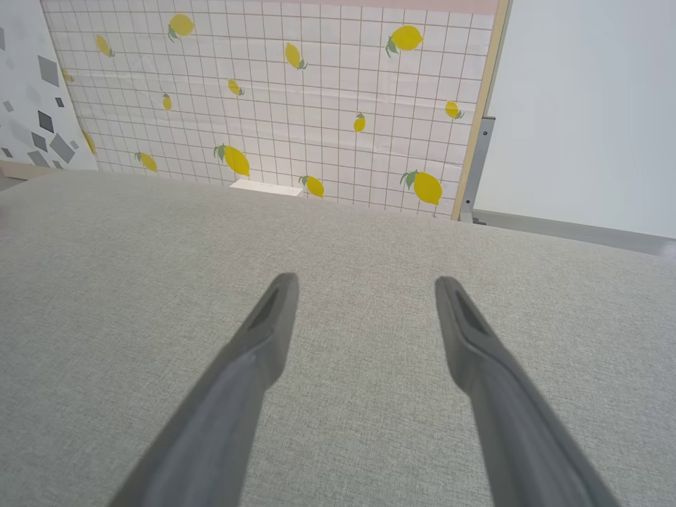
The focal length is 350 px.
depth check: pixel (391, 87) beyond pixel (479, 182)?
no

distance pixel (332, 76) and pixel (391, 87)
15.3 centimetres

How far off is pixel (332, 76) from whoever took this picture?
86.7 centimetres

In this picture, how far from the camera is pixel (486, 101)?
81.8 centimetres

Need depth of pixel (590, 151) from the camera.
89.1 centimetres

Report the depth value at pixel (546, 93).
84.9 centimetres

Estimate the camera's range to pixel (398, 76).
82.2 centimetres

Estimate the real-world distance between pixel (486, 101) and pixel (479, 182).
23.2 centimetres

